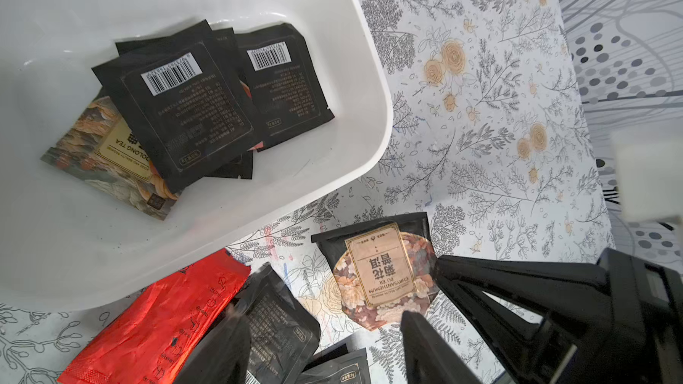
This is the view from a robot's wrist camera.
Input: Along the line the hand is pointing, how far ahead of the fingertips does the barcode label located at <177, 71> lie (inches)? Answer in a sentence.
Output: In the gripper's forward direction, the gap from the tips to the barcode label located at <177, 71> measures 5.0 in.
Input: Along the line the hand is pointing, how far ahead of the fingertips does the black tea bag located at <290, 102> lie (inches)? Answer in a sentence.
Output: In the gripper's forward direction, the gap from the tips to the black tea bag located at <290, 102> measures 6.5 in.
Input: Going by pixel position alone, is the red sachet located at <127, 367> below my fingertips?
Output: Yes.
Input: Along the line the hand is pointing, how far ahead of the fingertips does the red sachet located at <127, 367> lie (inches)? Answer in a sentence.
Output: In the gripper's forward direction, the gap from the tips to the red sachet located at <127, 367> measures 1.1 in.
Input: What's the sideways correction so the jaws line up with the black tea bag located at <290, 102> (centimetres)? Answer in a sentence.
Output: Seen from the wrist camera, the black tea bag located at <290, 102> is offset from the fingertips by 2.6 cm to the left.
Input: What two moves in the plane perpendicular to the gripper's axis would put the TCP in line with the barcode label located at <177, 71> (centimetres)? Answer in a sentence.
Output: The alignment correction needed for the barcode label located at <177, 71> in the gripper frame is 9.8 cm to the left and 7.0 cm up.
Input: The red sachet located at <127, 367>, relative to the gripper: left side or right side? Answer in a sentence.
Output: Compared with the jaws, the red sachet located at <127, 367> is off to the left.
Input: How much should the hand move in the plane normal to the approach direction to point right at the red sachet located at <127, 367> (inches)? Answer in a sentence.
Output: The sideways and vertical offset from the gripper's axis to the red sachet located at <127, 367> is 4.5 in to the left and 2.9 in down.
